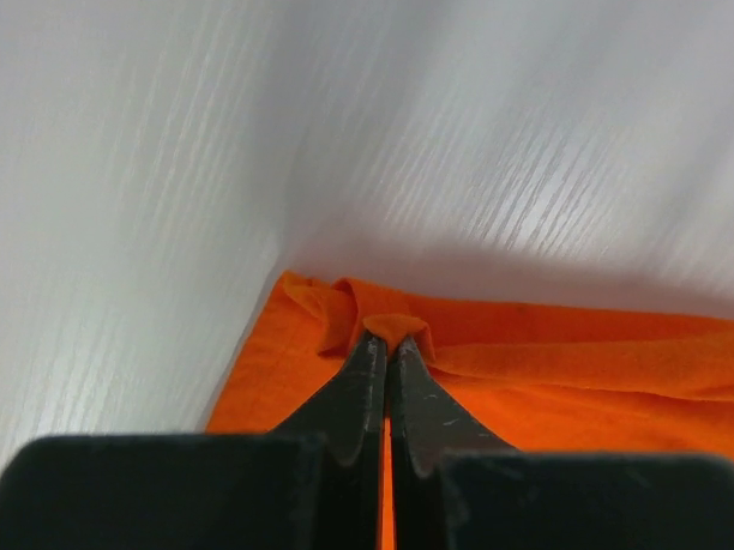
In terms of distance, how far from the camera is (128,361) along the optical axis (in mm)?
196

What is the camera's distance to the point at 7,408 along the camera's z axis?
0.672ft

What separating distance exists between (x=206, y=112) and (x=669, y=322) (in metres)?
0.178

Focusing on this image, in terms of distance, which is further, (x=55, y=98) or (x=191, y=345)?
(x=191, y=345)

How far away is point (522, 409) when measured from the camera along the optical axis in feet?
0.638

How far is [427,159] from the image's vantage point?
16.5 cm

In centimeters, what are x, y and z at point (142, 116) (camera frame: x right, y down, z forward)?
(-6.8, -4.8, 15.9)

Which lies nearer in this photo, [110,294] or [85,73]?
[85,73]

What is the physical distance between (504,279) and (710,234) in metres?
0.074

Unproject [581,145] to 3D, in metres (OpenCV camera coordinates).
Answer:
(0.069, -0.041, 0.163)

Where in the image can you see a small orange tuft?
(393, 326)

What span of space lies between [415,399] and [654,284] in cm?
13.3

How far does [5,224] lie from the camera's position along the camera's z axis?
0.173m

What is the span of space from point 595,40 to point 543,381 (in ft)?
0.374

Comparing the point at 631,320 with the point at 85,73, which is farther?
the point at 631,320

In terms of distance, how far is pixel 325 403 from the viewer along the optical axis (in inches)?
3.66

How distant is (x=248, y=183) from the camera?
16.8cm

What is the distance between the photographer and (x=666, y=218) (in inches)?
6.83
